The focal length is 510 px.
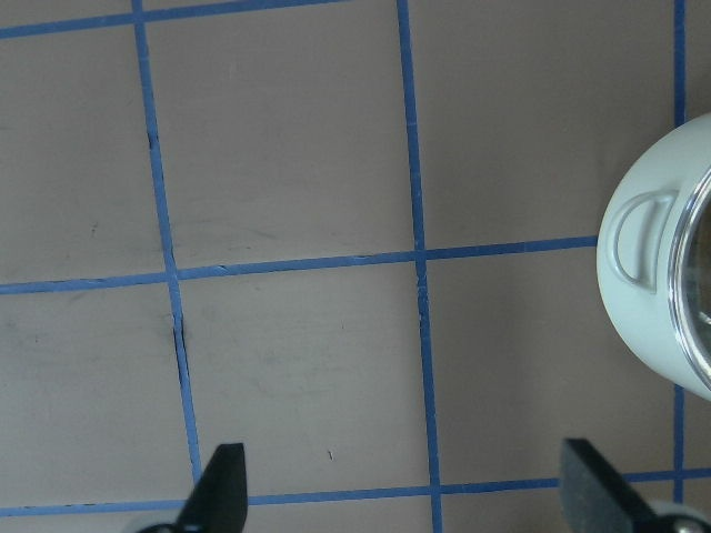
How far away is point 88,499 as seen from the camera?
1.742 feet

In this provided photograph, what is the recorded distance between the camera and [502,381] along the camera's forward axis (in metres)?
0.496

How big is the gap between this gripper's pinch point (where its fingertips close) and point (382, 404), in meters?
0.353

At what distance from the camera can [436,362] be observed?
1.630 feet

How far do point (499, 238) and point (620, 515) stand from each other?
0.383 meters

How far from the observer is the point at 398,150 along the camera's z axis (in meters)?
0.472

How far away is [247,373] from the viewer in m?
0.506

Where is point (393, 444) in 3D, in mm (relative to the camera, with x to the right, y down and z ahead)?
(33, 178, 509)

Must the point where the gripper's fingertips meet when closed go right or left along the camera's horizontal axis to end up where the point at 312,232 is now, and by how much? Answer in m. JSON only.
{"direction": "left", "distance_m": 0.057}

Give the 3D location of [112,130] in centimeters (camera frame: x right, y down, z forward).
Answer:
(-23.2, -12.7, 48.0)

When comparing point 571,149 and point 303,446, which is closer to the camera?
point 571,149

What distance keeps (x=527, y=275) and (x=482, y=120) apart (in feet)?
0.490

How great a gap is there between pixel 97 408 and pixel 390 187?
367 mm

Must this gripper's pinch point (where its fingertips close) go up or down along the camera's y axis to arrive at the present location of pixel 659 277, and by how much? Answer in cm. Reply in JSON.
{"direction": "up", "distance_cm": 5.0}

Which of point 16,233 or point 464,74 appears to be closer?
point 464,74

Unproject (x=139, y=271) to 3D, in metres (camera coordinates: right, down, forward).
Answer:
(-0.214, 0.006, 0.497)

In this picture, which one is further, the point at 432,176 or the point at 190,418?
the point at 190,418

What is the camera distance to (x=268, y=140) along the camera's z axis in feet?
1.560

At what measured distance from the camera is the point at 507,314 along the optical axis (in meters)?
0.488

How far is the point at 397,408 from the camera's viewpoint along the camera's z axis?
0.504 meters

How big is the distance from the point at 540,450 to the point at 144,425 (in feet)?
1.294

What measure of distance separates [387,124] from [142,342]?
317 mm

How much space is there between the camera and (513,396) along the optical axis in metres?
0.498

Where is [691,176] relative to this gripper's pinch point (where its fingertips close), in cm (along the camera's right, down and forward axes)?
(22.5, -12.2, 20.5)

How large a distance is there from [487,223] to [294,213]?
180 mm
